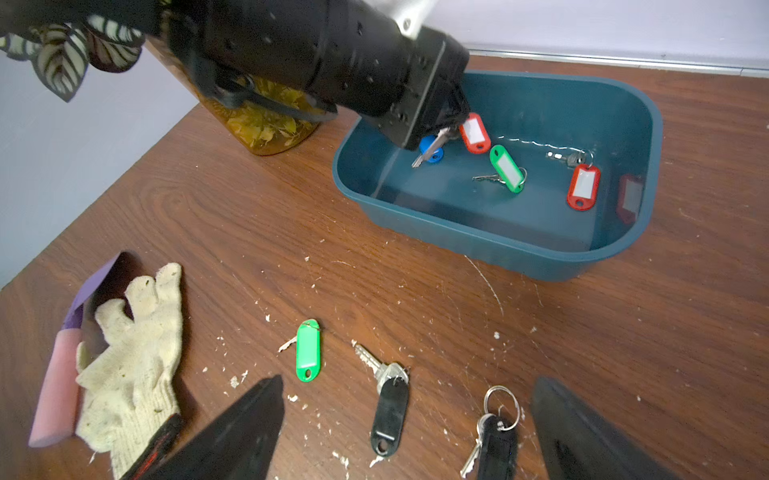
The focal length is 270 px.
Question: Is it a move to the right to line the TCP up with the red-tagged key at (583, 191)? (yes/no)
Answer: yes

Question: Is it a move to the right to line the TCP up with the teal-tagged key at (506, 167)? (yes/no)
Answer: yes

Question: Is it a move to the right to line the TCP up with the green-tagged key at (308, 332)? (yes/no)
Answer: no

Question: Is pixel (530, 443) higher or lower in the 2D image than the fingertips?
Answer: lower

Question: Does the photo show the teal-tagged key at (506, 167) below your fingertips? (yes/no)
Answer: no

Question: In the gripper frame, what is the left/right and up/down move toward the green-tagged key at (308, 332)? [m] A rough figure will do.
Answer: left by 0.08 / down by 0.10

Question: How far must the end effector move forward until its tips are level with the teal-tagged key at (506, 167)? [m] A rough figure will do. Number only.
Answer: 0.20

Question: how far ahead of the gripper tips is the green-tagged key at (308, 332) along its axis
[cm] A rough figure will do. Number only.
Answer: 13

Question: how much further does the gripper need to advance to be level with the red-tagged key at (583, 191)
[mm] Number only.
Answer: 178

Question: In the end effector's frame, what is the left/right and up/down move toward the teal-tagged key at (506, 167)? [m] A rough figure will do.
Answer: right by 0.11 / up by 0.03

